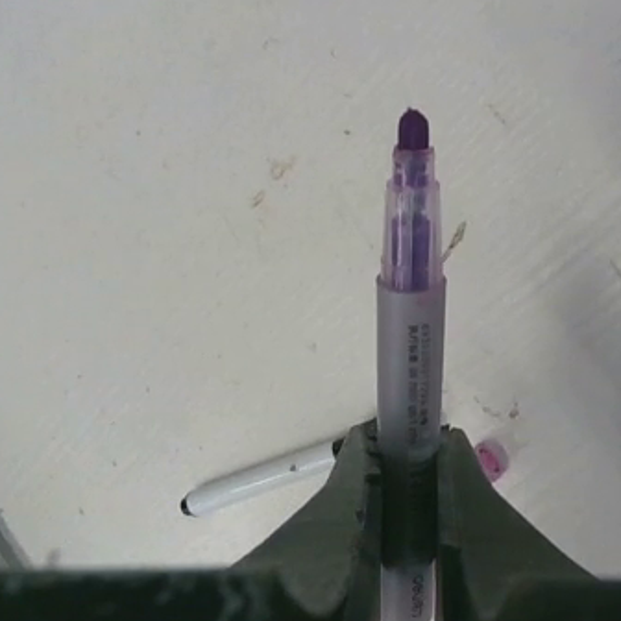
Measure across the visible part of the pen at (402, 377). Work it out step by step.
Physical size ≈ 1.1 cm
Endpoints: (377, 377), (440, 377)
Size in pixels = 440 - 377 = 63 px
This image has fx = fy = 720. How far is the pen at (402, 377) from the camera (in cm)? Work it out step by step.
Distance from the camera = focal length × physical size / size in pixels = 720 × 1.1 / 63 = 12.6 cm
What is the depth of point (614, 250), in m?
0.210
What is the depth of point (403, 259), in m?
0.114
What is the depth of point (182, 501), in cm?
26.9
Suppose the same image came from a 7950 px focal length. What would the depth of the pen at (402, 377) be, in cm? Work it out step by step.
Distance from the camera = focal length × physical size / size in pixels = 7950 × 1.1 / 63 = 138.8 cm
